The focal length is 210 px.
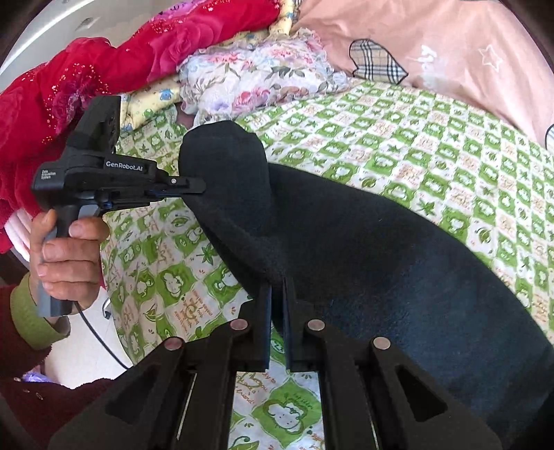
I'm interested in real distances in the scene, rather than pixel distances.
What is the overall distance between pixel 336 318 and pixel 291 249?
6.9 centimetres

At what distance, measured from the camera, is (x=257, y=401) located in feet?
0.38

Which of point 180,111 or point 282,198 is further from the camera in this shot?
point 180,111

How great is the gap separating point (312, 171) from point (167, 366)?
27.1 cm

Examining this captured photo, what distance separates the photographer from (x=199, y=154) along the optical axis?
239mm

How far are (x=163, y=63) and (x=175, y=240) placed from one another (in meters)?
0.41

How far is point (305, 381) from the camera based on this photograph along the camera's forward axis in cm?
12.0

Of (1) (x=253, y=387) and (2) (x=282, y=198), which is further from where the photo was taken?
(2) (x=282, y=198)

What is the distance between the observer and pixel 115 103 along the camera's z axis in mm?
144

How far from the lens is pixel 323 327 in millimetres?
78

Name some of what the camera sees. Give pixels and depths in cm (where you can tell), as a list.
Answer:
- pants (346,242): 15.9 cm
- red blanket (87,69)

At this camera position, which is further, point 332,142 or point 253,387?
point 332,142

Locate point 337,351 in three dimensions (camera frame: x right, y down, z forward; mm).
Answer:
(22, 44, 64)

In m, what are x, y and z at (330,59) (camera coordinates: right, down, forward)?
(0.172, -0.518, 0.484)

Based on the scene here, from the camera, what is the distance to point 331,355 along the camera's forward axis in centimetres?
6.2

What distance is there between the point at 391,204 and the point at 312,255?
8.7 cm

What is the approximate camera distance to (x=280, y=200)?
0.22 m

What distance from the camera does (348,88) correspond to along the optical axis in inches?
16.65
